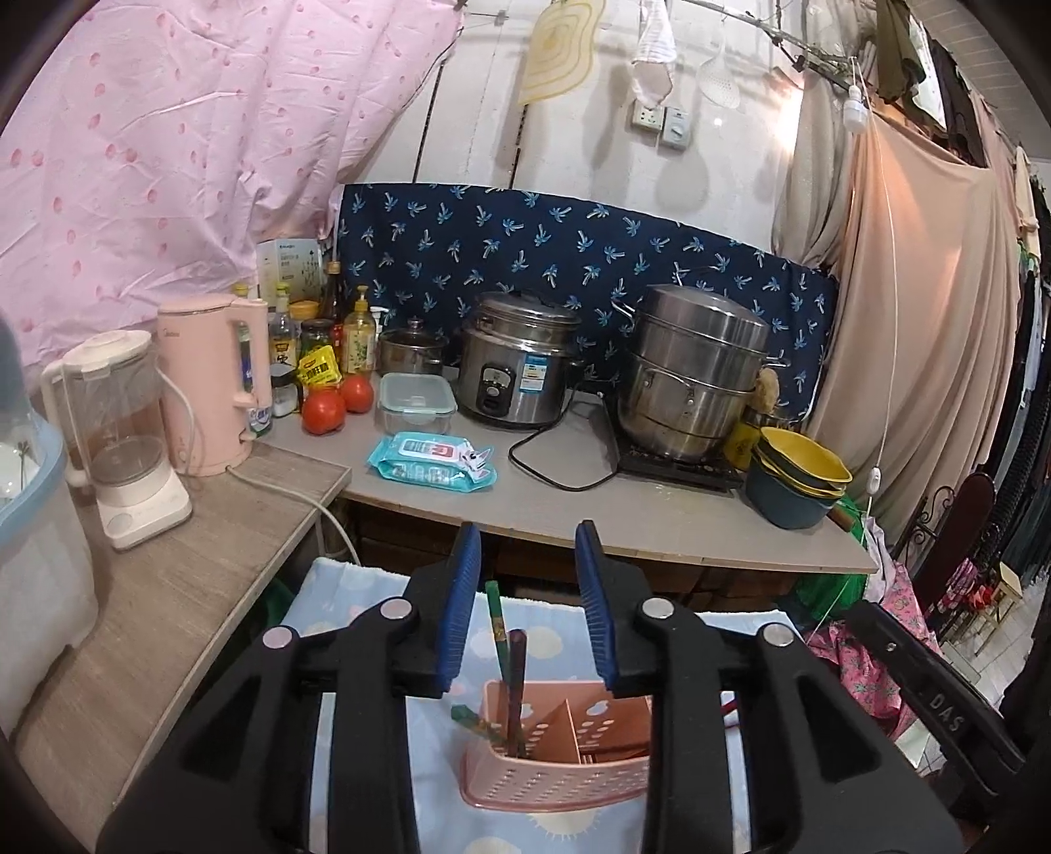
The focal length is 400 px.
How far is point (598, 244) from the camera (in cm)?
92.9
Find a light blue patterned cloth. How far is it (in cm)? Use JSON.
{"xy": [355, 591], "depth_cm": 40.8}
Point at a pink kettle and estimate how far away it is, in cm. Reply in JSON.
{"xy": [212, 387], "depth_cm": 41.9}
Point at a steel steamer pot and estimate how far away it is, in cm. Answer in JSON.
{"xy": [697, 380], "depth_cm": 69.4}
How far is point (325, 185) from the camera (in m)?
0.786
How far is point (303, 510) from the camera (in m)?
0.450
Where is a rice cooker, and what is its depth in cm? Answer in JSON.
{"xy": [520, 366], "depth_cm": 78.0}
